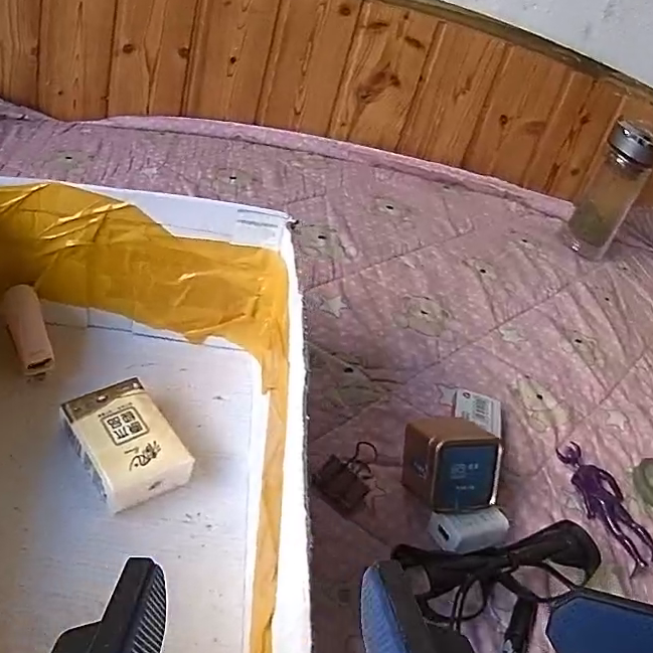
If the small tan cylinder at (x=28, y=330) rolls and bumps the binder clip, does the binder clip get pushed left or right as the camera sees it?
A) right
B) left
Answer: A) right
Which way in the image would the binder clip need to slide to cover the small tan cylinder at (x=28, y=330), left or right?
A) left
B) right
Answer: A) left
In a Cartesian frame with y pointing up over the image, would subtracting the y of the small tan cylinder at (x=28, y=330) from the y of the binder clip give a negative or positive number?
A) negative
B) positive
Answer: A) negative
